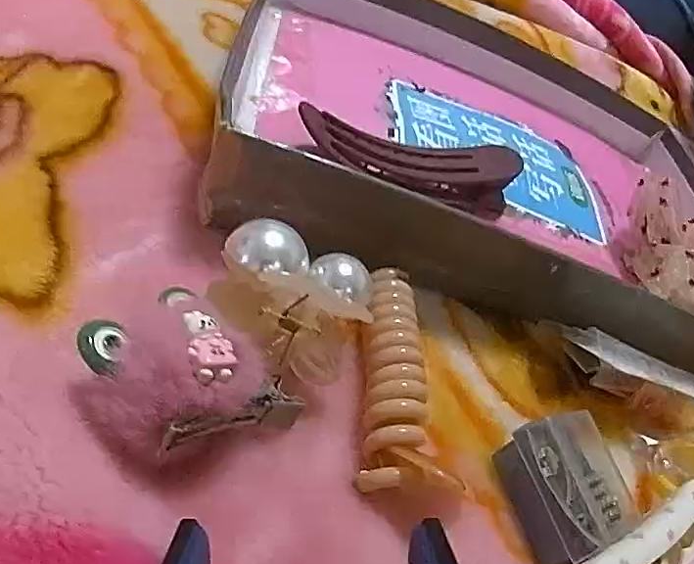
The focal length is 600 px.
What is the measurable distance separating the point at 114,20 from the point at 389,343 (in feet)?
0.738

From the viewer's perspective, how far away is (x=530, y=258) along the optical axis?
0.675 feet

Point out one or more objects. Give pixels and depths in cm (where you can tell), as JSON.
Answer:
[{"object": "peach spiral hair tie", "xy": [391, 380]}, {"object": "grey shallow box", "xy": [404, 239], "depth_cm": 20.4}, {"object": "pearl clip", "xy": [282, 268], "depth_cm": 16.2}, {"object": "dark maroon hair clip", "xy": [404, 157], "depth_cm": 25.8}, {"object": "small silver packet", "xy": [566, 489], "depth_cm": 16.2}, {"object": "speckled pink scrunchie", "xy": [682, 250], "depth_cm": 27.5}]

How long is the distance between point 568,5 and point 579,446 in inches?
21.15

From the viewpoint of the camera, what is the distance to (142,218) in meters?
0.199

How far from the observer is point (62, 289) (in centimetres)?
16.0

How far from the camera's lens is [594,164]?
0.373 meters

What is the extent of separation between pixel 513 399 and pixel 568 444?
36 mm

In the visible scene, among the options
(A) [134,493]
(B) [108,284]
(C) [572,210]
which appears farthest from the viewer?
(C) [572,210]

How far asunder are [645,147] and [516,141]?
16.4 cm

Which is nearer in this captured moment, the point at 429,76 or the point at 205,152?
the point at 205,152

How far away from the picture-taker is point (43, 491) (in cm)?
11.3

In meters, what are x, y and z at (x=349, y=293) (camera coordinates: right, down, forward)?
(0.001, 0.003, 0.170)

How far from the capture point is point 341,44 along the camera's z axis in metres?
0.341

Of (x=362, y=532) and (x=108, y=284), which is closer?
(x=362, y=532)

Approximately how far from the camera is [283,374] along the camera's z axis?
0.534 feet

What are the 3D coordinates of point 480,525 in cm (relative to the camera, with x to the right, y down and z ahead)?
(4.0, 7.0, 16.4)

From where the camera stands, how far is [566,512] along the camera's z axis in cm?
15.7
